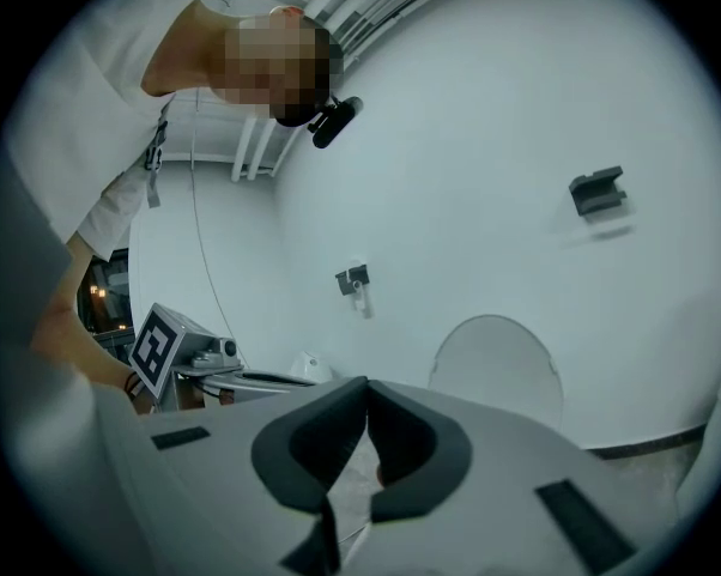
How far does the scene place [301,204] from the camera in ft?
4.905

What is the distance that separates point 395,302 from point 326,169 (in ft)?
3.483

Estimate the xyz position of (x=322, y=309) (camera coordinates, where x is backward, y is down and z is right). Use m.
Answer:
(-1.445, 0.175, -0.307)

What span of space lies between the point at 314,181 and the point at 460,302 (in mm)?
1350

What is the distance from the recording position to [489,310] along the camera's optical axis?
568 millimetres

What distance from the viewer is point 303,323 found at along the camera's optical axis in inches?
71.00

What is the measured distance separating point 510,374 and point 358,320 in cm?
89.5

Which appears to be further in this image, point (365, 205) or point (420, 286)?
point (365, 205)

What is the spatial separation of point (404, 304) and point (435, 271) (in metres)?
0.232

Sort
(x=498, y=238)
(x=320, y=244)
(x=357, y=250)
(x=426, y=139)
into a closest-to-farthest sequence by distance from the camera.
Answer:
(x=498, y=238), (x=426, y=139), (x=357, y=250), (x=320, y=244)

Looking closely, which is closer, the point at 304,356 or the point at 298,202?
the point at 304,356

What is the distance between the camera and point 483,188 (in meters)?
0.516

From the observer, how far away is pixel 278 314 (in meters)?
1.780

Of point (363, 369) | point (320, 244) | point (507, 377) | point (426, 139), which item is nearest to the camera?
point (507, 377)

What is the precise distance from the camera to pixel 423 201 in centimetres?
70.1

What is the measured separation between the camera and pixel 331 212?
3.893 ft

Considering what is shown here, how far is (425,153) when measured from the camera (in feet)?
2.115

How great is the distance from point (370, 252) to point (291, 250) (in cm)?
110.5

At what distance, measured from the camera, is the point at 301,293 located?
1716 mm

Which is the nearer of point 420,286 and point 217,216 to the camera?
point 420,286

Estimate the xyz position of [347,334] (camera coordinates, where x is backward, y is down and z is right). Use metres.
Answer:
(-1.244, 0.329, -0.090)

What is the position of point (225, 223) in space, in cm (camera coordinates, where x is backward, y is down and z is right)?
(-160.1, -67.7, -141.9)

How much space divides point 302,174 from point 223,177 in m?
1.117
